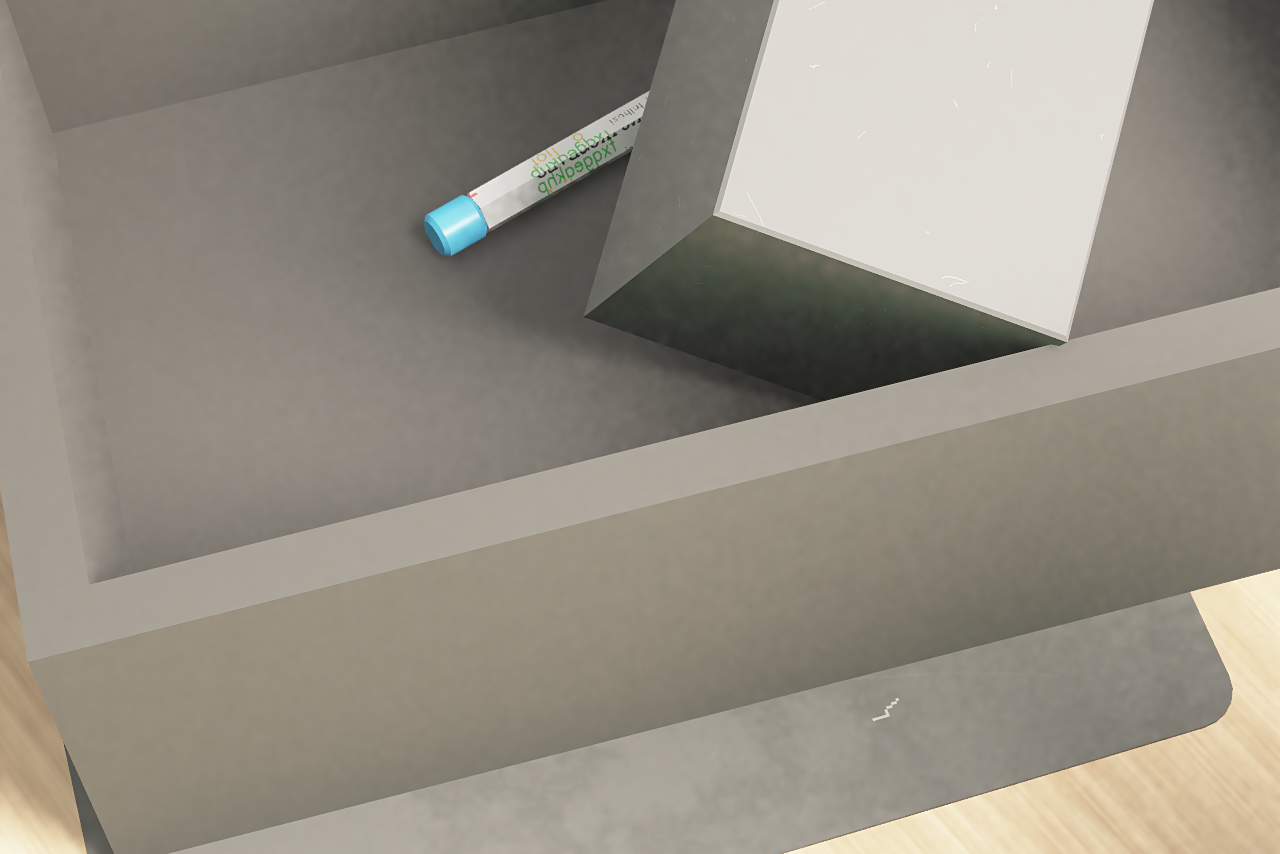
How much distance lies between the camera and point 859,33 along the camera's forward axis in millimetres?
584

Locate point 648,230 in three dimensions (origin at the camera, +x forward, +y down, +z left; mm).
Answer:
(622, -37, -2)

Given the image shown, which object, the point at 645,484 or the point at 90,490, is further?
the point at 90,490

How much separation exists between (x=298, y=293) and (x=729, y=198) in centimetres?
15.9

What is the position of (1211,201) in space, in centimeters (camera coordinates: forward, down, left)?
(69.7, -4.8, -12.2)

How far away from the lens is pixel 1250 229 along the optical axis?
692 millimetres

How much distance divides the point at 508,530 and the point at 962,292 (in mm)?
91

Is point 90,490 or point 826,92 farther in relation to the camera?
point 90,490

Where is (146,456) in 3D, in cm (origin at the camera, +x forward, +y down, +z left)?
(68.2, 0.6, 10.3)

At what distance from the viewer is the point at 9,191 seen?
24.89 inches

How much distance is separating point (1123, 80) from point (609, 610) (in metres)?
0.14

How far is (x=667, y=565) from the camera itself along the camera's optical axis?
23.34 inches

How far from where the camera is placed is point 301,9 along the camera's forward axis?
2.379 ft

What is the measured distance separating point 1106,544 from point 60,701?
198mm

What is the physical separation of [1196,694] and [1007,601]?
0.04 meters

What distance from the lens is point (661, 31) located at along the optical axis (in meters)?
0.74

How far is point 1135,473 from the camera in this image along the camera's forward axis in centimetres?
60.6

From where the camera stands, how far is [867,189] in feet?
1.90

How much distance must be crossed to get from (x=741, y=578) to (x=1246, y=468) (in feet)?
0.32

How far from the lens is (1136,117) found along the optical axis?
28.06 inches

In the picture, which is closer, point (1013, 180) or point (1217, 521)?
point (1013, 180)
